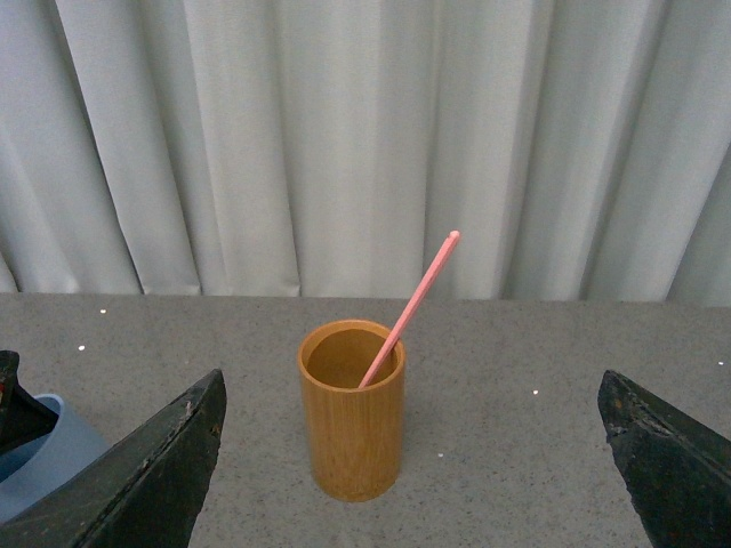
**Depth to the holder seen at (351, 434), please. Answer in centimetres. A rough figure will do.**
roughly 33 centimetres

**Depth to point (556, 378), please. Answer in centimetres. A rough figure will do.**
roughly 50 centimetres

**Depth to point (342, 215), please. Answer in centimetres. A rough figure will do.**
roughly 59 centimetres

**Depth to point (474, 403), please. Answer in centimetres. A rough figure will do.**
roughly 47 centimetres

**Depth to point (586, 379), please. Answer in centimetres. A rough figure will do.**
roughly 50 centimetres

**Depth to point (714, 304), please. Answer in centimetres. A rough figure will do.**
roughly 66 centimetres

